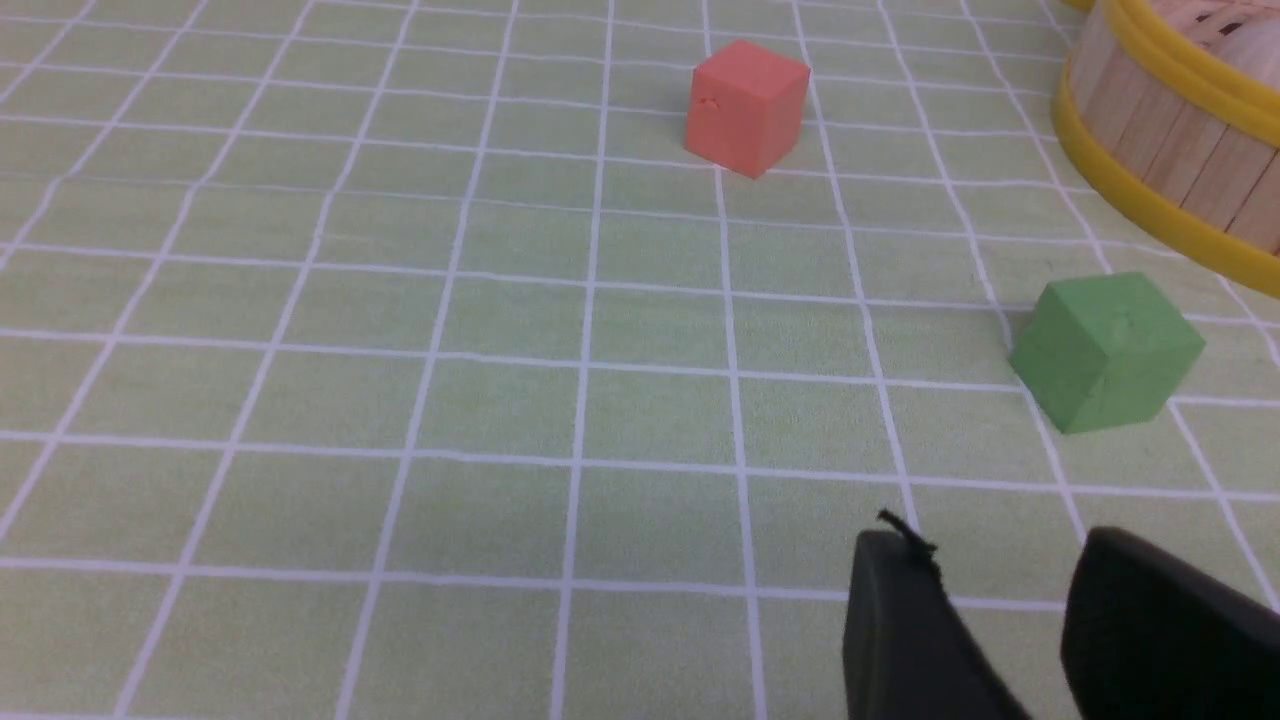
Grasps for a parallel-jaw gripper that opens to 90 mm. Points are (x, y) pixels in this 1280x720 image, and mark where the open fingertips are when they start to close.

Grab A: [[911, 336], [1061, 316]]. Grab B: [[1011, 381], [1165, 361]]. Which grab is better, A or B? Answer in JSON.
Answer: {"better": "B", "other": "finger_hits_object"}

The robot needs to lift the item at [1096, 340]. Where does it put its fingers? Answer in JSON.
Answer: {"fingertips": [[984, 306], [1220, 433]]}

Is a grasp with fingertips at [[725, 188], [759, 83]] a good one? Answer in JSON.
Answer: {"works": true}

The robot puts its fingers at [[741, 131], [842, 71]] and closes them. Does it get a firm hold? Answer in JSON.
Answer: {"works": false, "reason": "finger_hits_object"}

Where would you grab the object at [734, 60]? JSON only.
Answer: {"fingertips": [[661, 97], [825, 173]]}

